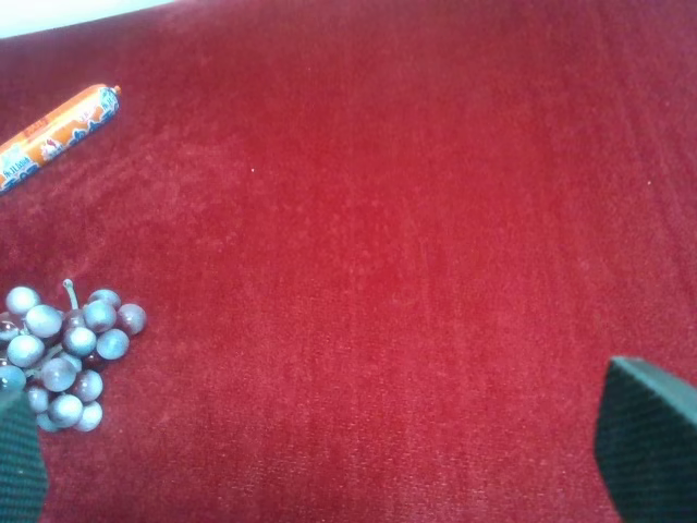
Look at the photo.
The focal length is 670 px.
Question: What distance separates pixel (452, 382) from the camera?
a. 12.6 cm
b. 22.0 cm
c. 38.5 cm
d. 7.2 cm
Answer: c

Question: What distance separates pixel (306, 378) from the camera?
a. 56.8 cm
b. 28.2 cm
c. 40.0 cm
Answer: c

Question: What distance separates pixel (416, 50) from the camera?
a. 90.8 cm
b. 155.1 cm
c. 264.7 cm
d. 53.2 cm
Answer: d

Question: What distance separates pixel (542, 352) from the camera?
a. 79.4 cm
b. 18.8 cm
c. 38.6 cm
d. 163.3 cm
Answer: c

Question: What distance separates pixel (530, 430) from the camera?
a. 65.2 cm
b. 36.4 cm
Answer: b

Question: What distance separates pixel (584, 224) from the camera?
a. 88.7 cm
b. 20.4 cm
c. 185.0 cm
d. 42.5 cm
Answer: d

